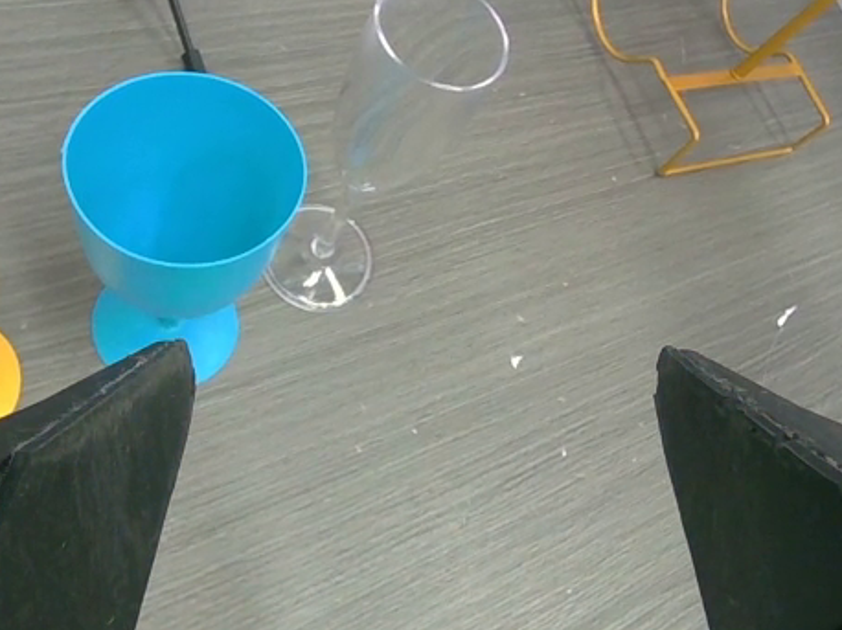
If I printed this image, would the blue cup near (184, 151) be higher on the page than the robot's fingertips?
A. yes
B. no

A. yes

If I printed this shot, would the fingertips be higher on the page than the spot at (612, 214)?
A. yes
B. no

B. no

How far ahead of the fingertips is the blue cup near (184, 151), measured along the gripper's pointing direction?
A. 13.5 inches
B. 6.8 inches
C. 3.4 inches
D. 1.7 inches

B. 6.8 inches

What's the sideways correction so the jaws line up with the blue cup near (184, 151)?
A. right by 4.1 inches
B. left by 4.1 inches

B. left by 4.1 inches

